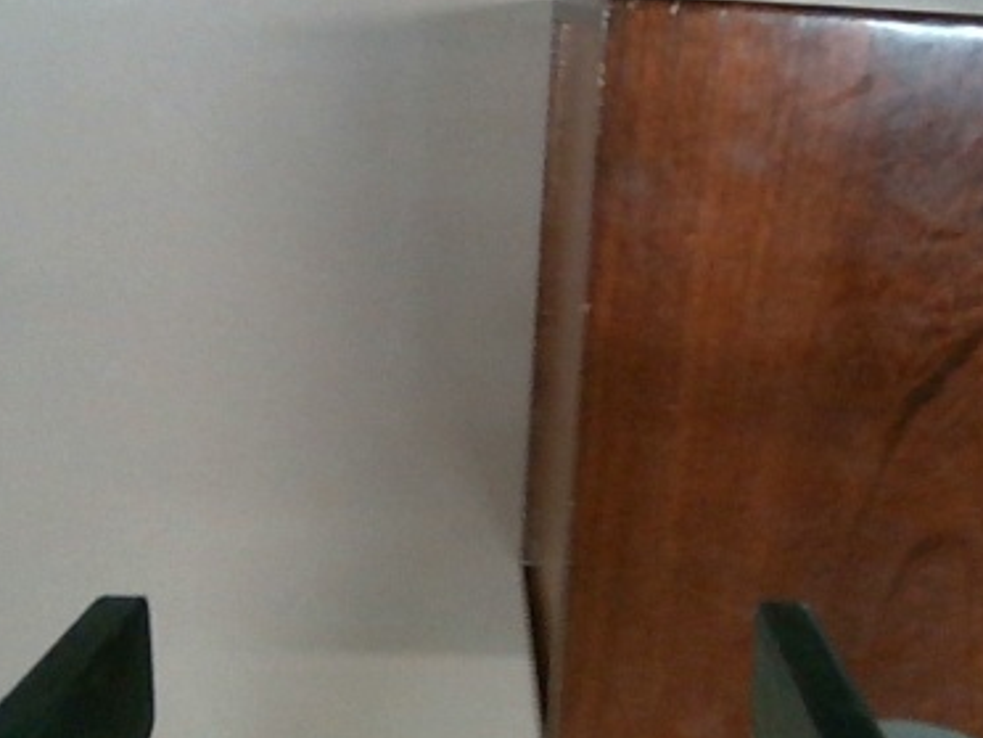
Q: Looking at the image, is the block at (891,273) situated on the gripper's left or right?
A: right
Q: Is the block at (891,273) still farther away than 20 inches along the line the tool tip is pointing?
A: Nope
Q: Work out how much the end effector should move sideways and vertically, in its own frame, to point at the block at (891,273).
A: Right: 6.0 inches, up: 1.5 inches
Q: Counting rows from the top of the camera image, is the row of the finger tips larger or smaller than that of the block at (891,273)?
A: Larger
